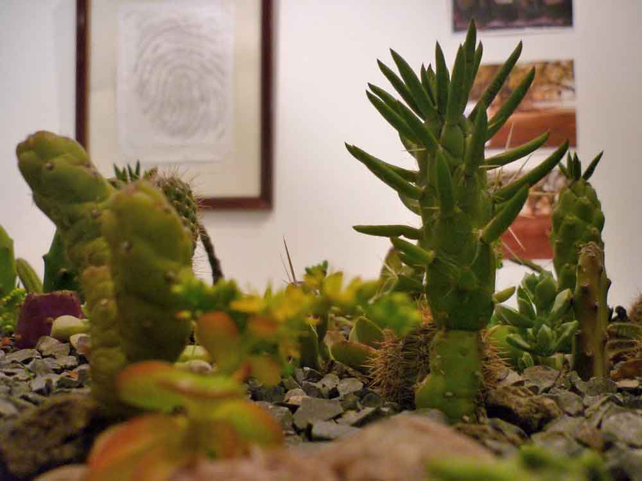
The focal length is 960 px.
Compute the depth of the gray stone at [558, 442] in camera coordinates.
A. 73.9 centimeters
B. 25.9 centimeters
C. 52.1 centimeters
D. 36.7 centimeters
B
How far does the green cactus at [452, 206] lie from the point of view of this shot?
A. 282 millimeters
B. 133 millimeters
A
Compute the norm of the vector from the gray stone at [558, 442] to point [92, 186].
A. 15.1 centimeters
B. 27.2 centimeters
A
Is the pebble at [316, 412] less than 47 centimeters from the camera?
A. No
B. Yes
B
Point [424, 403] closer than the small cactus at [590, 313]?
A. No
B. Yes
B
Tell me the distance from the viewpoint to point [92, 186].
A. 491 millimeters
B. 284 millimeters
B
